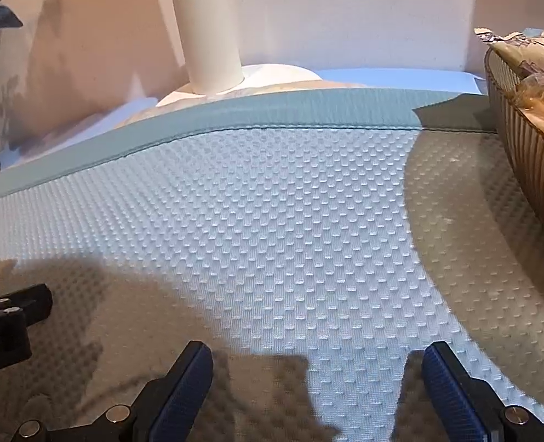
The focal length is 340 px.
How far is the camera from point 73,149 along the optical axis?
0.244 m

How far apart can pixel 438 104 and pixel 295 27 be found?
0.173 meters

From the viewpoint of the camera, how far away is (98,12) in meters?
0.278

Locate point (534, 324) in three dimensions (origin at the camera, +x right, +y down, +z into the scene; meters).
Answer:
(0.106, 0.040, 0.101)

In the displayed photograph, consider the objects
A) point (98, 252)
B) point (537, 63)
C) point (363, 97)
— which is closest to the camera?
point (537, 63)

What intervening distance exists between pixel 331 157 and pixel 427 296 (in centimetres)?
9.8

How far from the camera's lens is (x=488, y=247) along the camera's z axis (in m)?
0.131

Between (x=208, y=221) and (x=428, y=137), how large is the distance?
0.140 m

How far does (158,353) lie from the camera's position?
123 millimetres

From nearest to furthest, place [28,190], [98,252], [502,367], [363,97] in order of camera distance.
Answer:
1. [502,367]
2. [98,252]
3. [363,97]
4. [28,190]

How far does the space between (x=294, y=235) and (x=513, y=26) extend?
0.338 meters

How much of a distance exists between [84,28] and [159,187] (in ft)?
0.868

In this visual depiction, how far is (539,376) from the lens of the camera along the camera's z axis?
0.086 meters

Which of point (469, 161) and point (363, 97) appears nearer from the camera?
point (469, 161)

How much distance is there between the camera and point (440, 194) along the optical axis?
0.158 meters

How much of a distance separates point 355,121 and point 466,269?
0.374 ft

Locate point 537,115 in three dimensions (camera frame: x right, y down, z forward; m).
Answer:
(0.099, -0.044, 0.095)

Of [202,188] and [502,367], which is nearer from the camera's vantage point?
[502,367]

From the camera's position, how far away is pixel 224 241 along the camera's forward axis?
159mm

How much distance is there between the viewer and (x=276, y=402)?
0.104 meters

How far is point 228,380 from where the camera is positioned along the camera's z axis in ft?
0.368

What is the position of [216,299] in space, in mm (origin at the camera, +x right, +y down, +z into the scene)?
(-24, 32, 137)

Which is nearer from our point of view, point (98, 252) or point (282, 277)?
point (282, 277)
